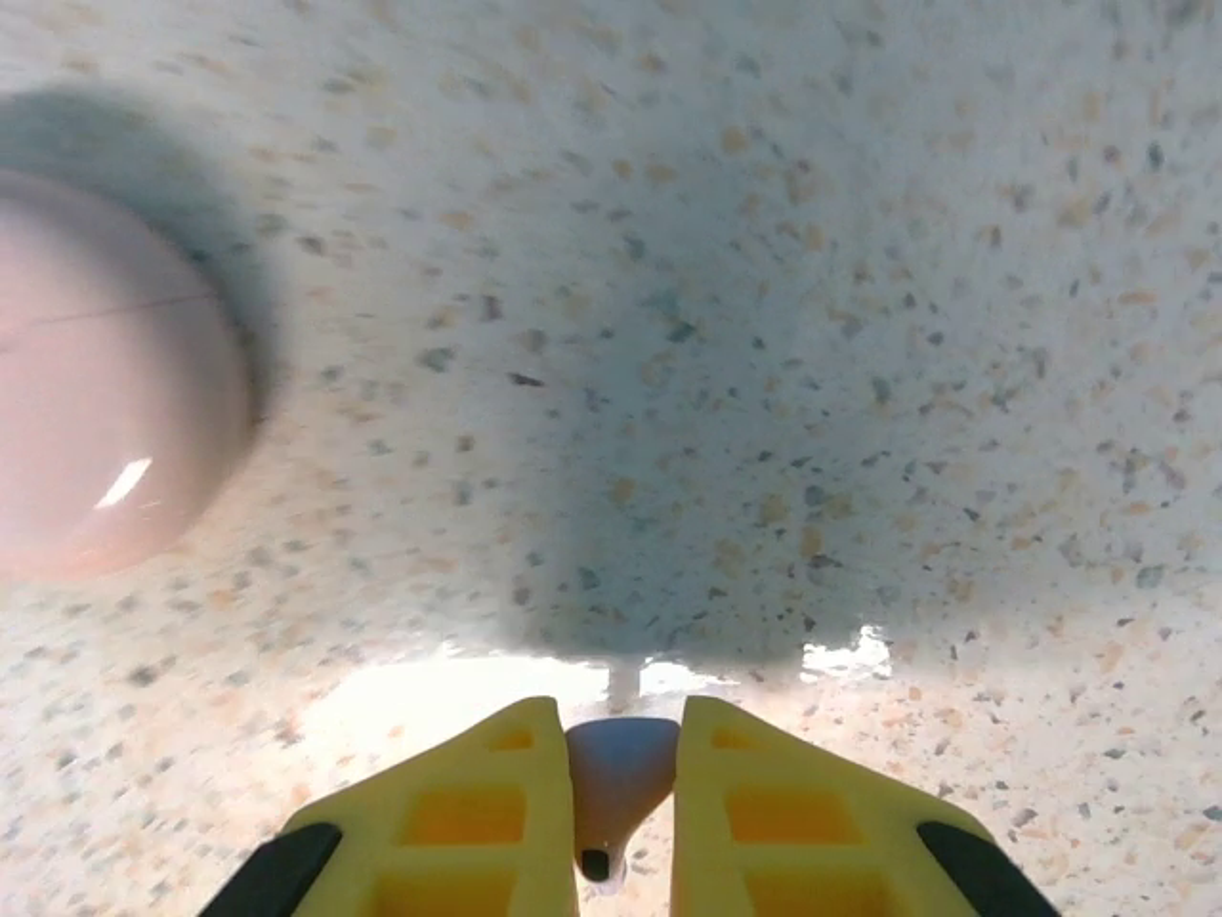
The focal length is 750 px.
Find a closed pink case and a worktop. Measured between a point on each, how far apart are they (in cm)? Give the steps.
Closed pink case: pixel (96, 423), depth ~ 8.3 cm
Worktop: pixel (802, 344), depth ~ 9.3 cm
Offset in the image plane ~ 8.2 cm
Depth offset = 9.3 - 8.3 = 1.0 cm
Distance = sqrt(offset in the image plane**2 + depth offset**2) = sqrt(8.2**2 + 1.0**2) = 8.3 cm
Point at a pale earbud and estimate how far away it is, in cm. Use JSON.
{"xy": [615, 793], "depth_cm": 8.9}
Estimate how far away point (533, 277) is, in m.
0.094
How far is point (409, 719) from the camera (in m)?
0.113
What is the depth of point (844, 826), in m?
0.066
